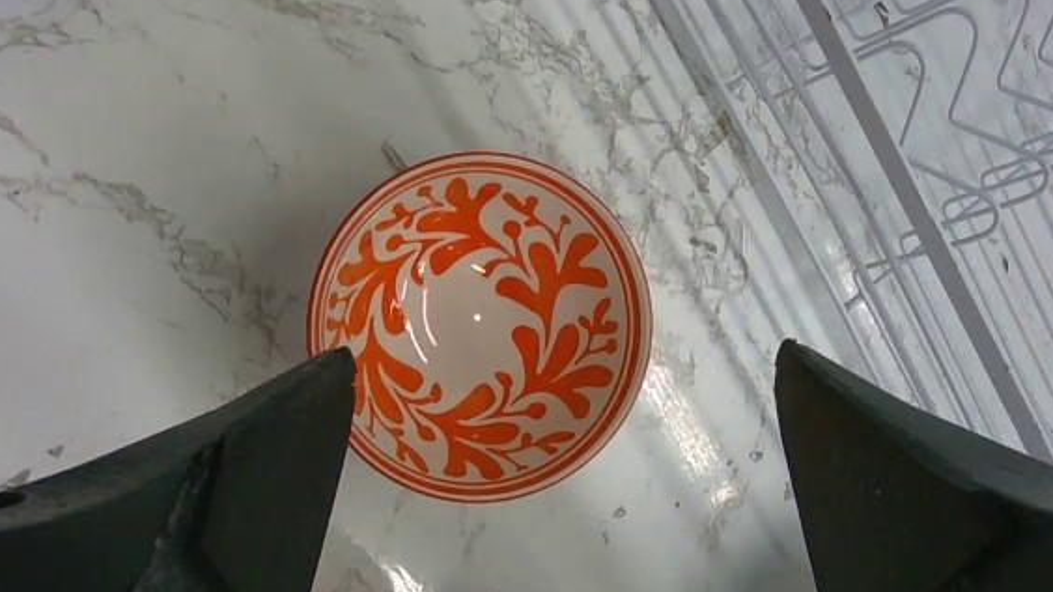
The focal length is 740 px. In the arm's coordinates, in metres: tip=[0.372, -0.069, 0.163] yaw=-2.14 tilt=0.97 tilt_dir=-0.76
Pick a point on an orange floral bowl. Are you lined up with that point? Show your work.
Orange floral bowl: pixel (480, 327)
Going straight down, the gripper lands at: (469, 343)
Error right in the image ≈ 0.004 m
Error up in the image ≈ 0.006 m
Image right, in the arm's axes = (cos(yaw), sin(yaw)) = (cos(-2.14), sin(-2.14)) = (-0.539, -0.842)
Image up, in the arm's axes = (-sin(yaw), cos(yaw)) = (0.842, -0.539)
Move = error right · image right + error up · image up = 0.004 · (-0.539, -0.842) + 0.006 · (0.842, -0.539) = (0.003, -0.007) m
Target = tip + move = (0.372, -0.069) + (0.003, -0.007) = (0.375, -0.076) m
Distance to move = √(0.003² + (-0.007)²) = 0.008 m
Lined up (within 0.02 m)? 0.008 < 0.02, so yes
